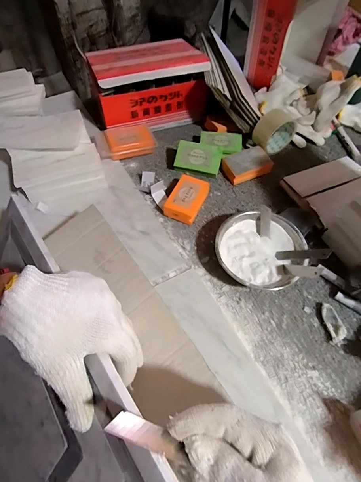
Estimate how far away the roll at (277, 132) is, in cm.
62.4
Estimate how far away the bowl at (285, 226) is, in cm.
49.5
